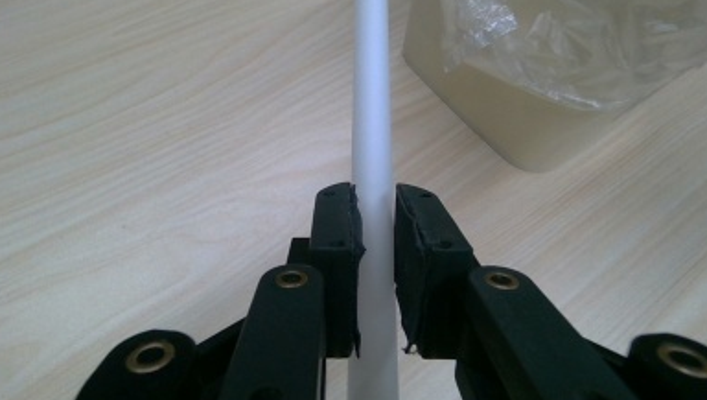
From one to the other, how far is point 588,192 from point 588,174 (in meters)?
0.014

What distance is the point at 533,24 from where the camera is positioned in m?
0.171

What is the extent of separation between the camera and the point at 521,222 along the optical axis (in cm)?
23.5

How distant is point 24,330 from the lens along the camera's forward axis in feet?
0.606

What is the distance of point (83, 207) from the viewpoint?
21.6cm

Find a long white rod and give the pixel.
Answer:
(372, 98)

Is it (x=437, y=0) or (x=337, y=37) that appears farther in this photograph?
(x=337, y=37)

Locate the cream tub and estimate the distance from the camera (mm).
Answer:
[503, 126], 235 mm

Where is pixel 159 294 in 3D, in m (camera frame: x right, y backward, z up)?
(-0.098, -0.198, -0.047)

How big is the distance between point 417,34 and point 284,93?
0.311 ft

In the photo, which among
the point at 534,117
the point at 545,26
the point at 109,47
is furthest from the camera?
the point at 109,47

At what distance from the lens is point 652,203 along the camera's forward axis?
248 mm

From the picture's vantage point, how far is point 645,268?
228 mm

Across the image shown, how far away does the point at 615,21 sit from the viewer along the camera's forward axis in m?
0.153

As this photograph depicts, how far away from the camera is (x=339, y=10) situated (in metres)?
0.308

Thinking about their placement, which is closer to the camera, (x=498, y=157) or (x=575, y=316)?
(x=575, y=316)

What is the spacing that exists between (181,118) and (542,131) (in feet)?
0.697

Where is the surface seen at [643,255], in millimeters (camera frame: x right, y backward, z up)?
(165, -231, -31)

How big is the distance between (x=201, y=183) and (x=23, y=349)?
0.375 feet
